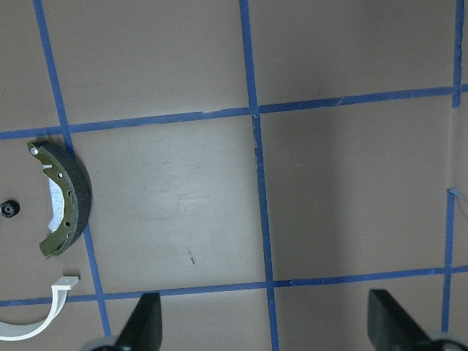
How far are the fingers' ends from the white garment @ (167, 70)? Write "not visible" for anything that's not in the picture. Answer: not visible
